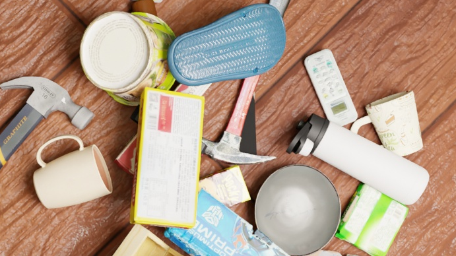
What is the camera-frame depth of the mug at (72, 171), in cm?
93.7
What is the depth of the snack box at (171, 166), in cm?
89.2
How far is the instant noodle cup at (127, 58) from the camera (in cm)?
92.9
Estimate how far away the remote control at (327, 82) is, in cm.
104.4
